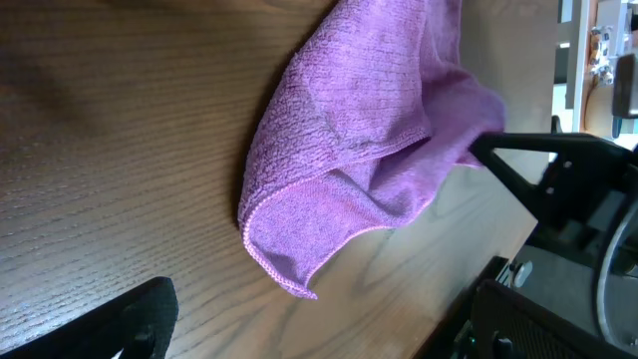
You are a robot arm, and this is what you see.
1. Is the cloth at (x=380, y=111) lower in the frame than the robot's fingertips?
no
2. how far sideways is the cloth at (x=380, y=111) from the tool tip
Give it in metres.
right: 0.047 m
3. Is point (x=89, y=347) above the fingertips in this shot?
no
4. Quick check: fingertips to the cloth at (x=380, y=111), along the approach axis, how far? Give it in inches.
7.2 in
